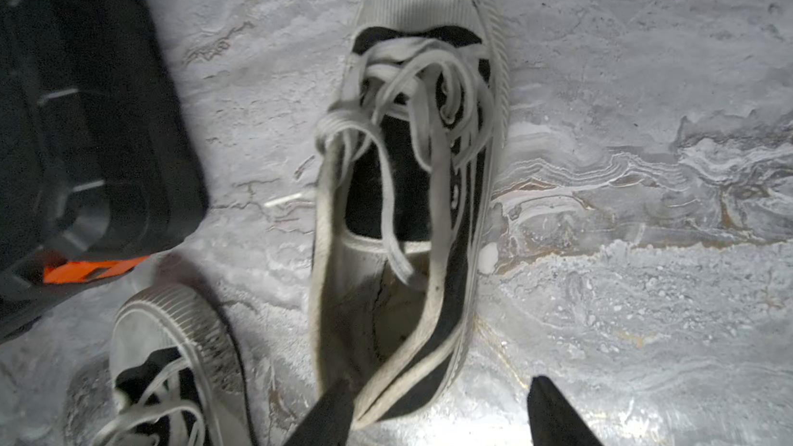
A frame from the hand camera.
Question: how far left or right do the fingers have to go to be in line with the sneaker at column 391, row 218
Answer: 26 millimeters left

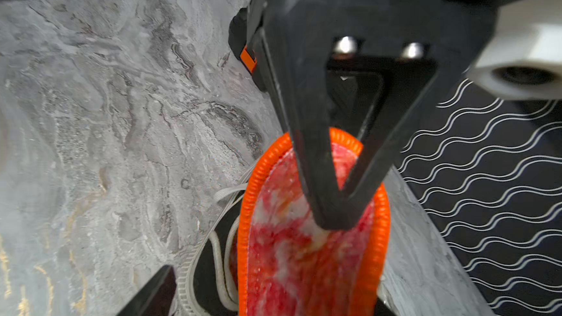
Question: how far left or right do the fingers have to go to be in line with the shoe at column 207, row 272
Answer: 46 millimeters left

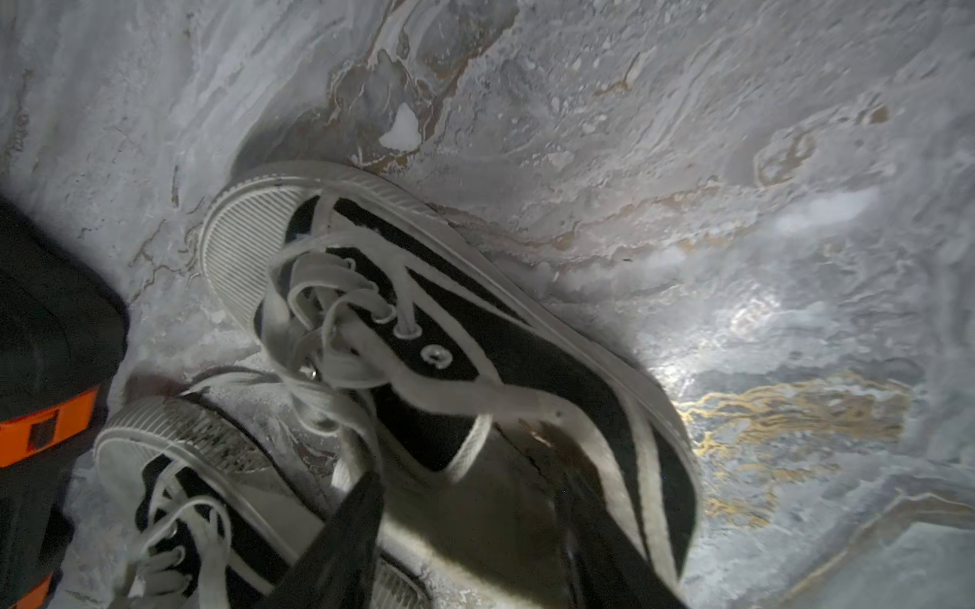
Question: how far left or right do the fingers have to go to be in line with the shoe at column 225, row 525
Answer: 133 millimeters left

